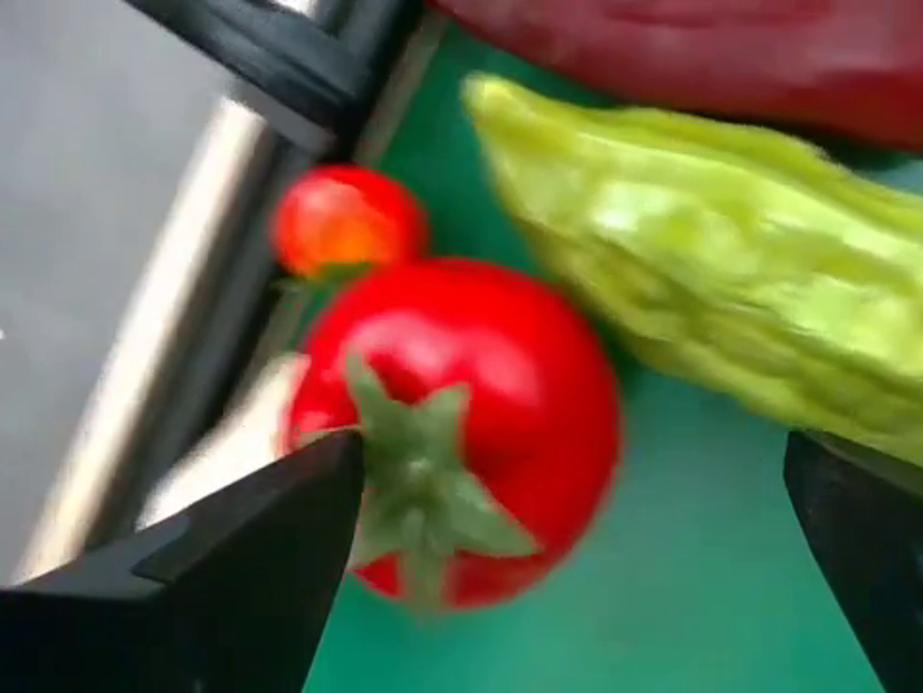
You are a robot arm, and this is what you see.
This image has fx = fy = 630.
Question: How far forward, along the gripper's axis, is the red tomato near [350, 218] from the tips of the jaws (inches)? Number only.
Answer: 1.8

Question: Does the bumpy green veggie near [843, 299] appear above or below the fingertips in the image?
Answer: above

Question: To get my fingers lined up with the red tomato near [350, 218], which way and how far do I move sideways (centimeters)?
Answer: left by 5.0

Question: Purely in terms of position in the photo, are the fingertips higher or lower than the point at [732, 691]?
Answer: higher

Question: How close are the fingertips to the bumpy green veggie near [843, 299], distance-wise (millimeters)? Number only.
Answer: 50

